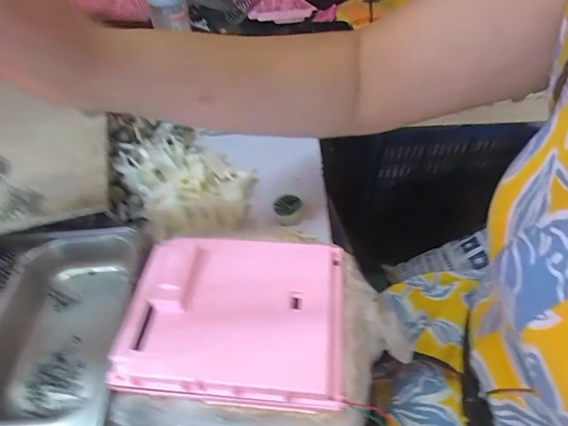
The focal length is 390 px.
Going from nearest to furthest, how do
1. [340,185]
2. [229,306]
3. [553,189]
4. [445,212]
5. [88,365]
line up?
[553,189]
[229,306]
[88,365]
[340,185]
[445,212]

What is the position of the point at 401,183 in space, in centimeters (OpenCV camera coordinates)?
(32.6, -8.2, 108.3)

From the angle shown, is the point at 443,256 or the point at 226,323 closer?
the point at 226,323

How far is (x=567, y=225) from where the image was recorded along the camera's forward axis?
19.5 cm

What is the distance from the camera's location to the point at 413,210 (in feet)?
3.721

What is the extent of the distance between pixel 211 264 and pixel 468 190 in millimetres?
996

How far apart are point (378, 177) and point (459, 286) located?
67.0cm

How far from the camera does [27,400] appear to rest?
29.7 cm

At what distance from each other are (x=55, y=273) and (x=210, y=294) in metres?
0.183

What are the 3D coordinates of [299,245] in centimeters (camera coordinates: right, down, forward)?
(1.4, 2.8, 33.5)

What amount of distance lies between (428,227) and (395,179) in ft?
0.658

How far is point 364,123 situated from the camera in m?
0.352

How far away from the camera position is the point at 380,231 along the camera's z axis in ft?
3.772

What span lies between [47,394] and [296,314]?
0.206 m

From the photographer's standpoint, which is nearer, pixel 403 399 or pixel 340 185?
pixel 403 399

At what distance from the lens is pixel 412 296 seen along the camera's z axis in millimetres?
414

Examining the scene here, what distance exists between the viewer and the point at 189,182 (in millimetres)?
426

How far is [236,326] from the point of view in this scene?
280 millimetres

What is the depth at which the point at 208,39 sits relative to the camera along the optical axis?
0.273 metres

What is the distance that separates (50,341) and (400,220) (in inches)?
38.66

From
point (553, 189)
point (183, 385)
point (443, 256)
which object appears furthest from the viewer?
point (443, 256)

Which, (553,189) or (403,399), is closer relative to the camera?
(553,189)

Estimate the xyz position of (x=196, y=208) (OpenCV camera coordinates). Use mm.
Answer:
(-92, -4, 406)
